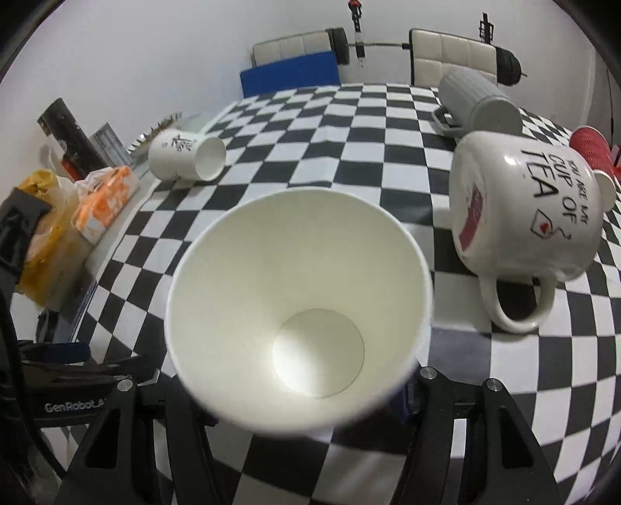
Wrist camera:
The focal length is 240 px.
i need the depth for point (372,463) Roughly 93 millimetres
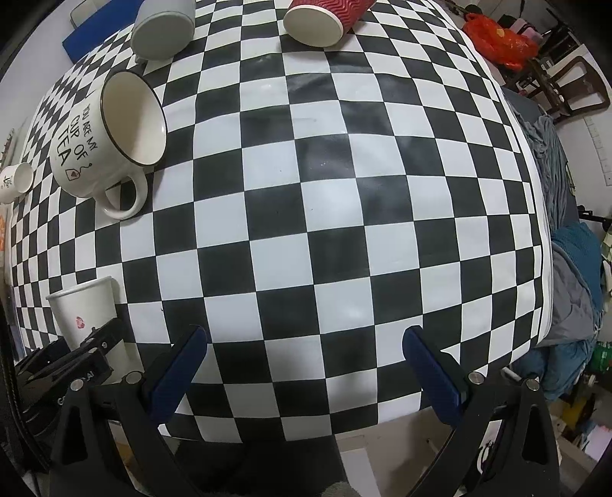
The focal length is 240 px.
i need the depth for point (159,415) Roughly 56 millimetres
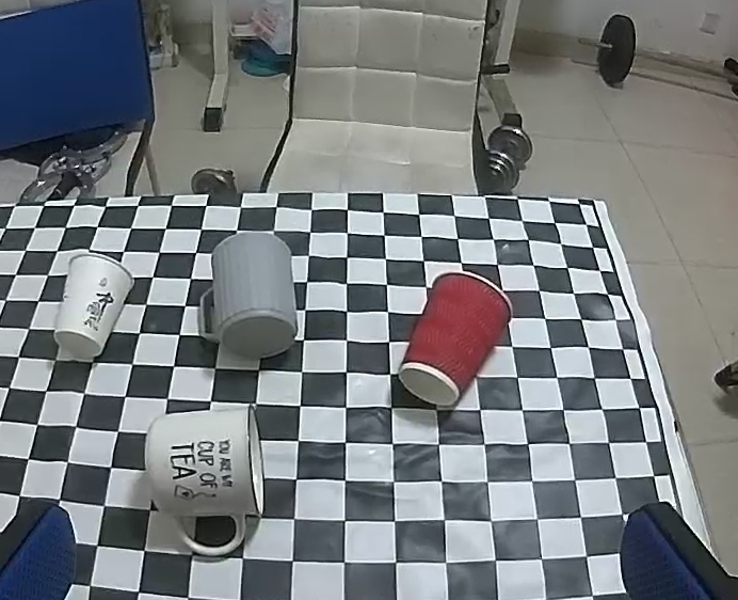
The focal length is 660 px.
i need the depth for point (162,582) Roughly 520 millimetres
